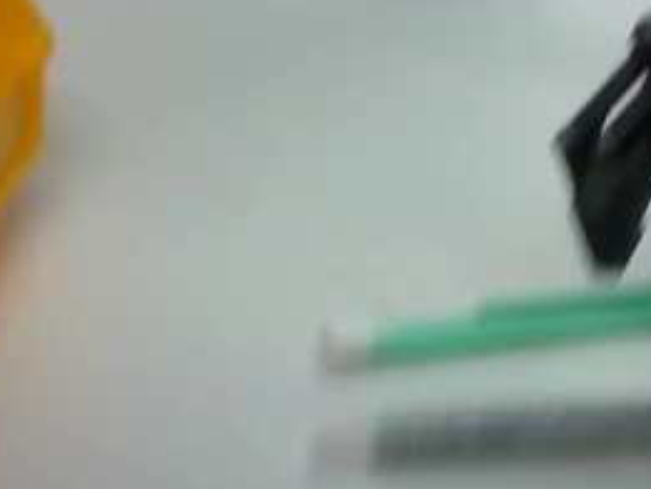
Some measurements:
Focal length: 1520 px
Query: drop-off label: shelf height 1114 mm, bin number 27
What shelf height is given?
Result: 1114 mm
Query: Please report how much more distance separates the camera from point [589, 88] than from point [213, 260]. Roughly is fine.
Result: 0.16 m
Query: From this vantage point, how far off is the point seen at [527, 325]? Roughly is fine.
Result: 0.46 m
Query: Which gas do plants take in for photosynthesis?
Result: Carbon dioxide
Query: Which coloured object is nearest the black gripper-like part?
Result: The green stick-like object
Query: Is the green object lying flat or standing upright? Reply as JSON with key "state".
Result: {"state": "lying flat"}
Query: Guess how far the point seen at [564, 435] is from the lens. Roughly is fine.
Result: 0.41 m
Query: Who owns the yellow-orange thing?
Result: The photo can't show who owns it, so I can't tell.
